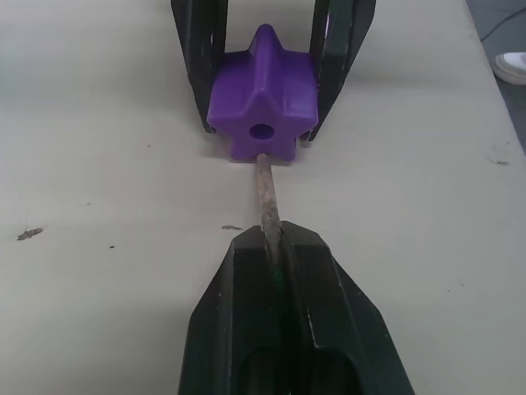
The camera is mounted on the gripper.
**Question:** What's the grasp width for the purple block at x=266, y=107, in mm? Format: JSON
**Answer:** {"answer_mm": 34}

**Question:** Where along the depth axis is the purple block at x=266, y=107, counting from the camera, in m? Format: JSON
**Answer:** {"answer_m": 0.101}

